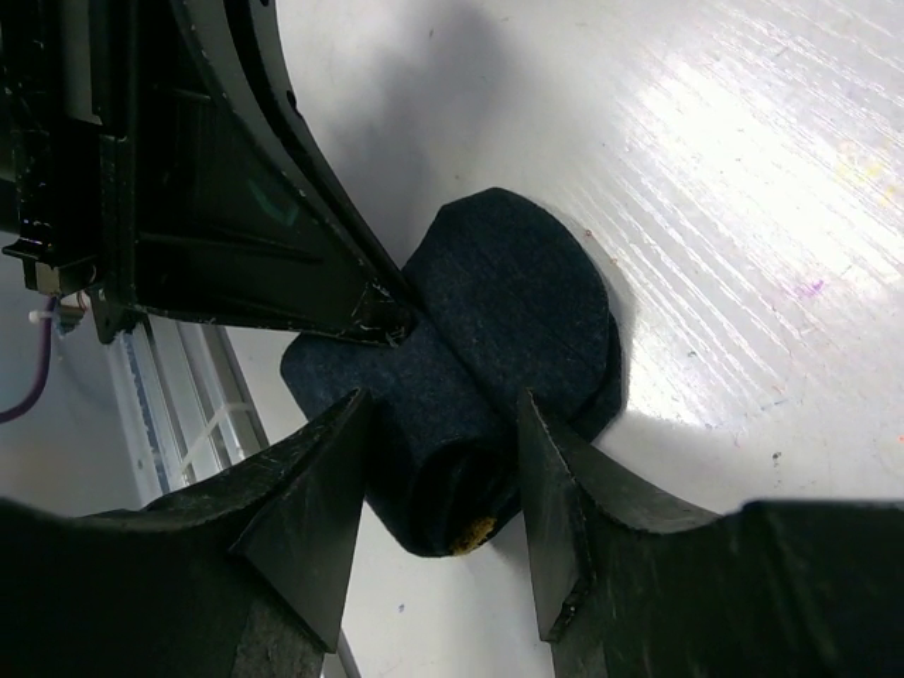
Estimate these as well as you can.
axial distance tip to the socks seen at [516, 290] ... 3.0 cm
the socks left/right of gripper ... right
